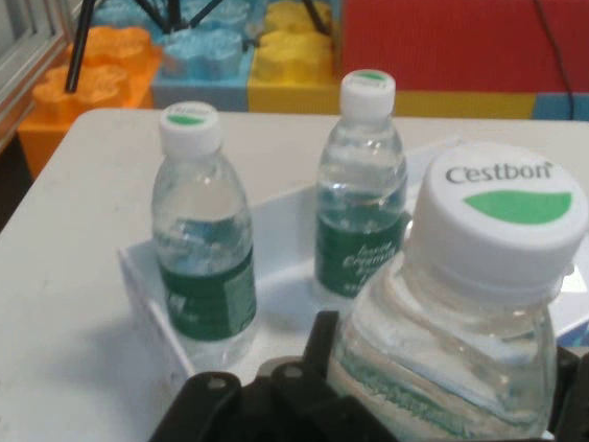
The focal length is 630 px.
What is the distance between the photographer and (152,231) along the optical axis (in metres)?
0.372

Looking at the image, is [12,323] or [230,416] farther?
[12,323]

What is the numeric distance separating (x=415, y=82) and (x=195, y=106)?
69.1cm

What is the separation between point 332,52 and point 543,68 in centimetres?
32.1

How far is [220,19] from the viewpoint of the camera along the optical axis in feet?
3.529

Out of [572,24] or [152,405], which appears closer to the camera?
[152,405]

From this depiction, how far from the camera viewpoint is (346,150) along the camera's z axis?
1.266ft

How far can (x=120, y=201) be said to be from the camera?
1.923 ft

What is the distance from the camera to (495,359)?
137mm

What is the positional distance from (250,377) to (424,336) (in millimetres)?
302

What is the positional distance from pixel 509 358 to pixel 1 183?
3.148ft

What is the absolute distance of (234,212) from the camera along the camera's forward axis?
36.1 centimetres

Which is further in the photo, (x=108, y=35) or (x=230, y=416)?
(x=108, y=35)

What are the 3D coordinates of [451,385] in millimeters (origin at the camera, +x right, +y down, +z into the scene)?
(34, 36, 138)

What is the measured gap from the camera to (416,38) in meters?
0.928

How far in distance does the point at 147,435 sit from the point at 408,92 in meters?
0.726

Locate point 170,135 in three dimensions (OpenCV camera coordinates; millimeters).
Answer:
(-64, -44, 327)

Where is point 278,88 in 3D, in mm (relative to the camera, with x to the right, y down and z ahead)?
(-25, -202, 966)

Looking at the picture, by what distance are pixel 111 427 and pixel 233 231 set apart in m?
0.150

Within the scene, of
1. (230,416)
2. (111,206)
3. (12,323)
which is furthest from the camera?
(111,206)

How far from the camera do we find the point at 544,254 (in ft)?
0.405

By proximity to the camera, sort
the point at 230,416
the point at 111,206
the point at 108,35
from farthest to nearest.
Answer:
the point at 108,35 → the point at 111,206 → the point at 230,416

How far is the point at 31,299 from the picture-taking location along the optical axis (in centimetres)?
48.4
